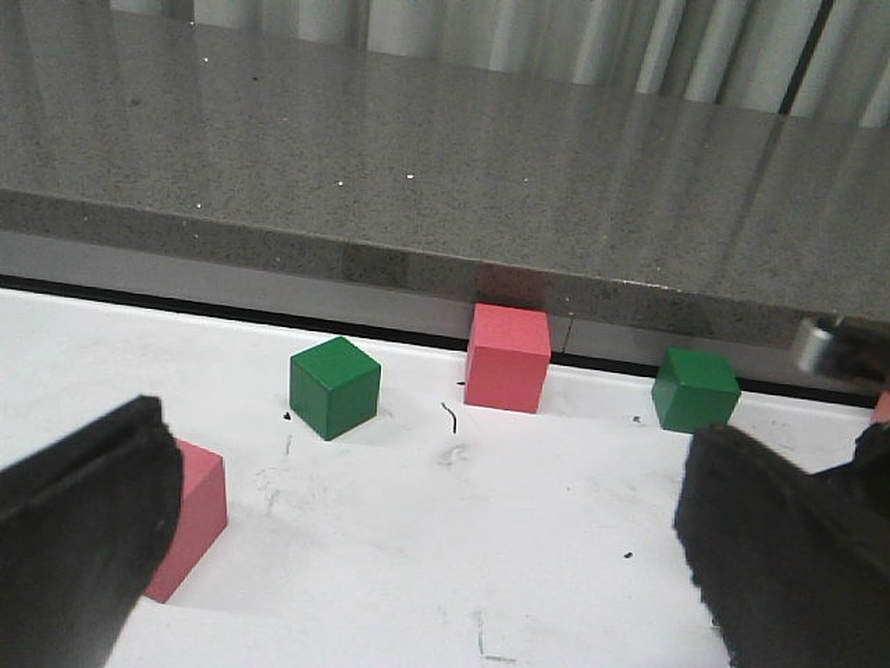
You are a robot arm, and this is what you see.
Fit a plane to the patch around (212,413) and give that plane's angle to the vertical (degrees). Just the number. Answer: 90
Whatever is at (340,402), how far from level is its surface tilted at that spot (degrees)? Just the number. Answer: 89
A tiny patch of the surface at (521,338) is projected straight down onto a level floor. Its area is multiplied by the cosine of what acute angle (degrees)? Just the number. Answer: 0
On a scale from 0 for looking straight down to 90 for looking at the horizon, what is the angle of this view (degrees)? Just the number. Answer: 55
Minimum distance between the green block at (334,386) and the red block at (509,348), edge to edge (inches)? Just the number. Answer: 2.8
